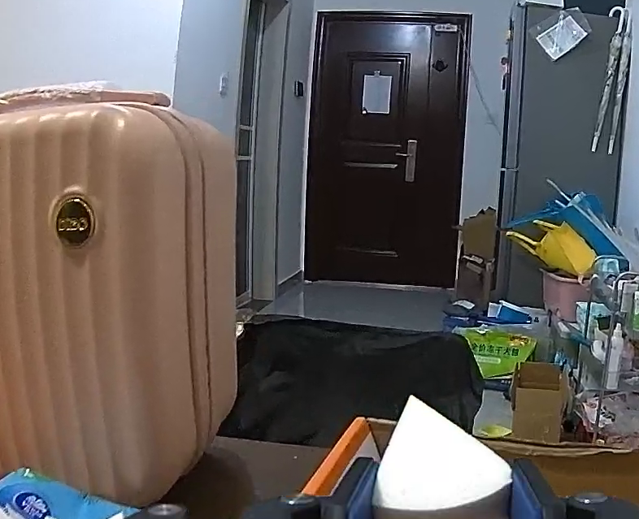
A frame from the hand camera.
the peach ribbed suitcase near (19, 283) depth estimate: 0.31 m
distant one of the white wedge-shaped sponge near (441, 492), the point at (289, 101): The point at (289, 101)
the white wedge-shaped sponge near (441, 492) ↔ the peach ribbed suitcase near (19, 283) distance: 0.27 m
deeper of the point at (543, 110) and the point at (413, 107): The point at (413, 107)
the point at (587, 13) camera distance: 2.58 m
